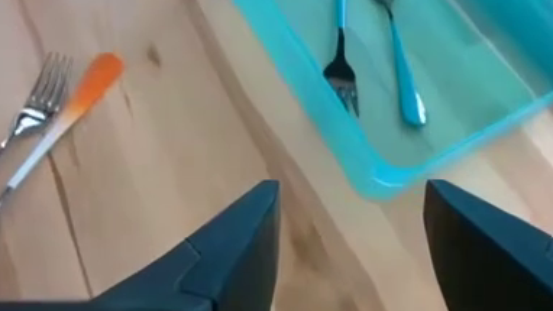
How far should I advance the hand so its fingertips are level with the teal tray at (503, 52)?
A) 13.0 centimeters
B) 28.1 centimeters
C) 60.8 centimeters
B
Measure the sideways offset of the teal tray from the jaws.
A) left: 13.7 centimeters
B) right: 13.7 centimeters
B
